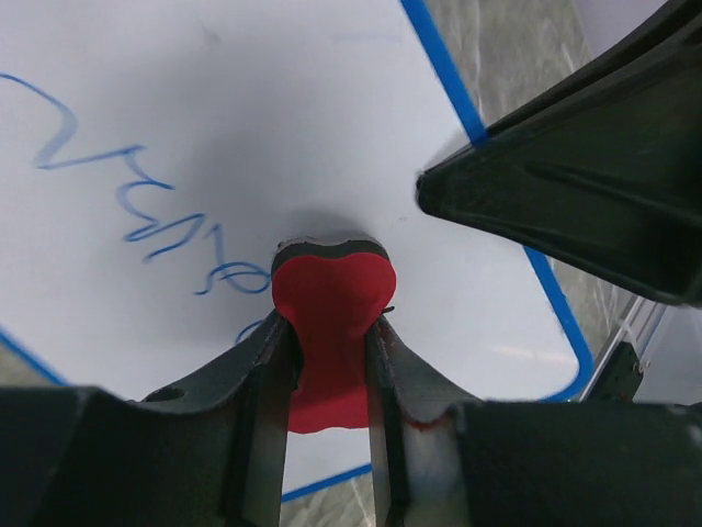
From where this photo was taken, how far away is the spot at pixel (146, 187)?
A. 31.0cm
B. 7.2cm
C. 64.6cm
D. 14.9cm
D
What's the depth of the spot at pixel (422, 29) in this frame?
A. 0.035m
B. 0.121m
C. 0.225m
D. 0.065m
B
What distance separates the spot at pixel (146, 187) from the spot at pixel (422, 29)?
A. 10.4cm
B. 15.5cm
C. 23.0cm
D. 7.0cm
A
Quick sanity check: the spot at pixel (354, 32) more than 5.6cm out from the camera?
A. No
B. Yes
B
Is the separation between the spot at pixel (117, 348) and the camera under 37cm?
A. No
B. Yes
B
